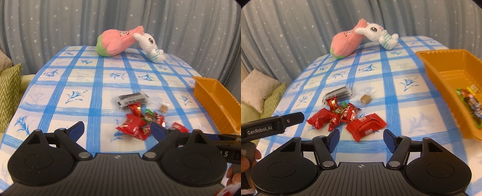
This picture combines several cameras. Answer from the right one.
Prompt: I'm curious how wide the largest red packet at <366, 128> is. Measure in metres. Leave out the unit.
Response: 0.034

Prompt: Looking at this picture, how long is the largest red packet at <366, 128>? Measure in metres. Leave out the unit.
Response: 0.064

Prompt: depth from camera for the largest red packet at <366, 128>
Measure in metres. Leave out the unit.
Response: 0.197

